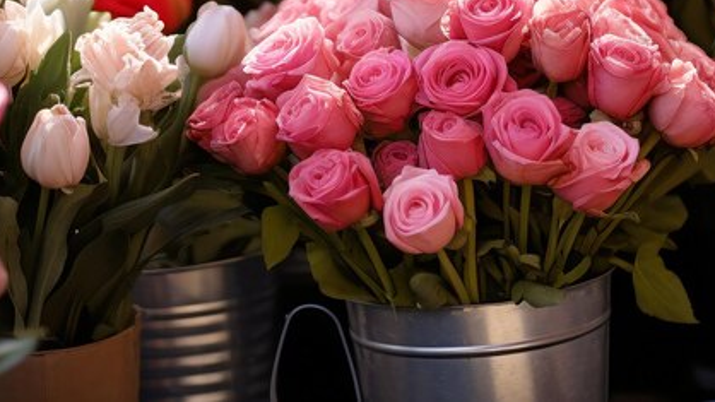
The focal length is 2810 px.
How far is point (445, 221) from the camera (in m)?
1.437
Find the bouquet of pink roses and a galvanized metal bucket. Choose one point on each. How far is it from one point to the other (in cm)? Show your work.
Bouquet of pink roses: at (476, 129), depth: about 147.1 cm
Galvanized metal bucket: at (484, 348), depth: about 148.1 cm
Offset in the image plane: about 11.7 cm
Depth offset = 148.1 - 147.1 = 1.0 cm
Straight-line distance = sqrt(offset in the image plane^2 + depth offset^2) = sqrt(11.7^2 + 1.0^2) = 11.7 cm
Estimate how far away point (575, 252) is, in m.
1.508
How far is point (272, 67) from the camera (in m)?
1.511
